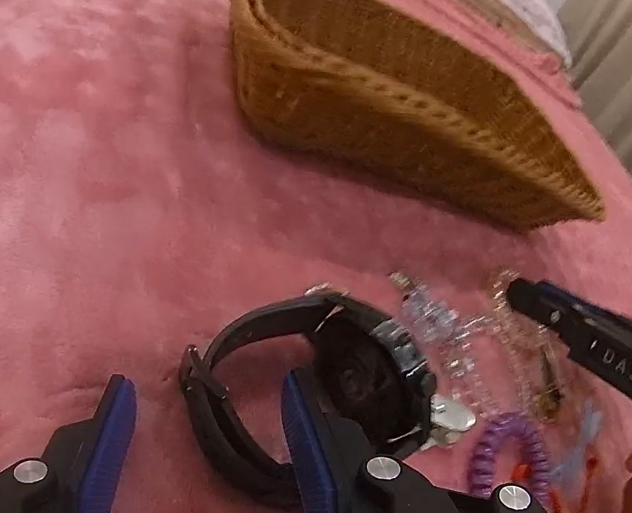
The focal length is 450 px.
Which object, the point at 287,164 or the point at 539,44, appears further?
the point at 539,44

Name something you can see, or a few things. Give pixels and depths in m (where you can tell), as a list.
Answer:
- black watch (358, 375): 0.130 m
- purple coil tie (504, 448)

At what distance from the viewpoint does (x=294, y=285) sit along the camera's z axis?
17.0 cm

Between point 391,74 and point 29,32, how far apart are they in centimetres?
27.1

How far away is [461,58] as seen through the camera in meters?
0.360

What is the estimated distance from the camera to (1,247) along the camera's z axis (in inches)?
4.59

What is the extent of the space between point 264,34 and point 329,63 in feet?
0.094

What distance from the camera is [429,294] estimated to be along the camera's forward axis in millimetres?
211

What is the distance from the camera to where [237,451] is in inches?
4.27

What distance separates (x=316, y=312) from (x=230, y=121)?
0.408 feet

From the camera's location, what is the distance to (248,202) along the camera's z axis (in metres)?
0.185

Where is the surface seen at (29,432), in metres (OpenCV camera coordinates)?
(-0.072, 0.046, 0.092)

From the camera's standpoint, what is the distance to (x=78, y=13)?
222mm

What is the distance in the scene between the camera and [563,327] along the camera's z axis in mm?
208

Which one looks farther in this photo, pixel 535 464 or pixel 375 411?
pixel 535 464

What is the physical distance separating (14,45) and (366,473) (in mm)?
245

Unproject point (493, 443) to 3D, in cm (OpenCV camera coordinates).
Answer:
(7.9, 7.6, 16.9)

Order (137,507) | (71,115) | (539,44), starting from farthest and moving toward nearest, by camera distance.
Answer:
(539,44)
(71,115)
(137,507)
